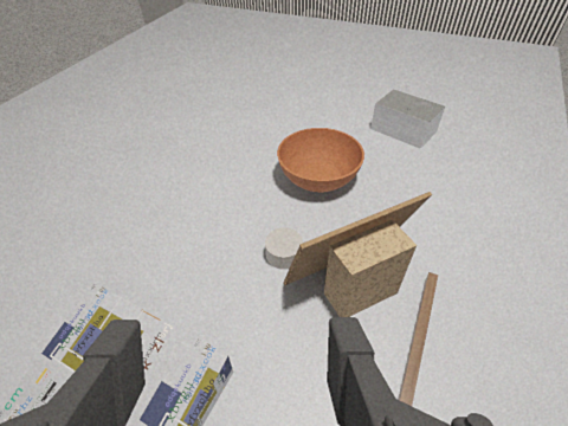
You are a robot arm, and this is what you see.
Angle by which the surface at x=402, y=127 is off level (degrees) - 90 deg
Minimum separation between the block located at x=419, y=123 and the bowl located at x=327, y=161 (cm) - 8.7cm
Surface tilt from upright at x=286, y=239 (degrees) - 90 deg
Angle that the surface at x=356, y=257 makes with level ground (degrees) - 0 deg
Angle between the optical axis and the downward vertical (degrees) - 43 deg
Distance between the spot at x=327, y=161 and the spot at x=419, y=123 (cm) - 13.7cm
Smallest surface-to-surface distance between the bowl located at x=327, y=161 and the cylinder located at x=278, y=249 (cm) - 6.4cm
